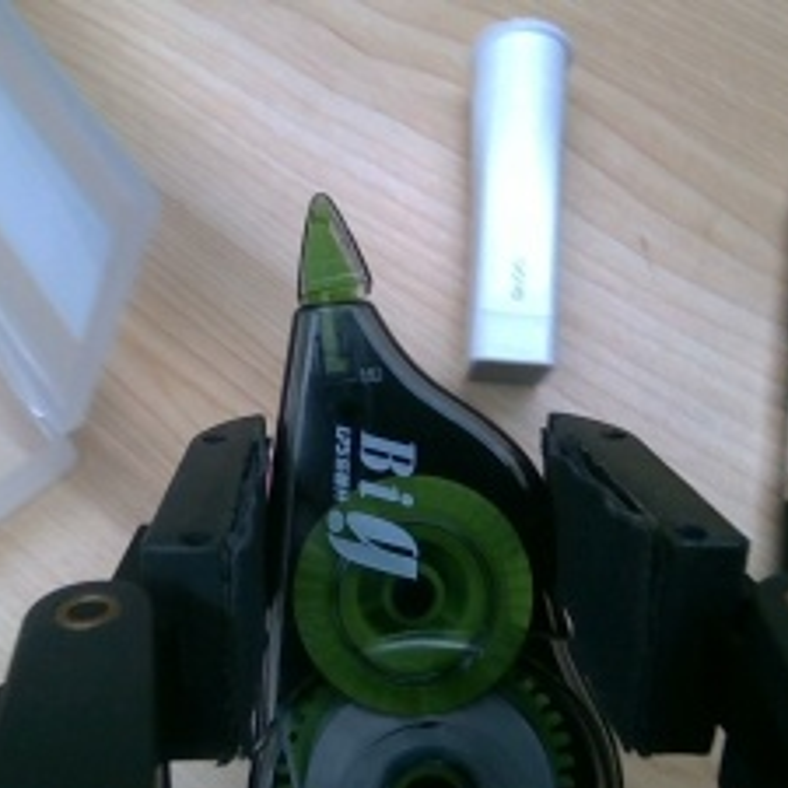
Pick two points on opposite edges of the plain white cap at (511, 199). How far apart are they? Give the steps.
Real size ≈ 2.0 cm
Opposite edges: (473, 198), (557, 202)
Size in pixels = √((557 - 473)² + (202 - 198)²) = 84 px
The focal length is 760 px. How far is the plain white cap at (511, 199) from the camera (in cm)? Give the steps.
Distance from the camera = focal length × real size / size in pixels = 760 × 2.0 / 84 = 18.1 cm
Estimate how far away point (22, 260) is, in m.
0.206
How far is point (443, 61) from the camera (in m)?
0.219
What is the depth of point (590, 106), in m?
0.213
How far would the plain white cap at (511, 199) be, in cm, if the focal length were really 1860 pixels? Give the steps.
Distance from the camera = focal length × real size / size in pixels = 1860 × 2.0 / 84 = 44.3 cm
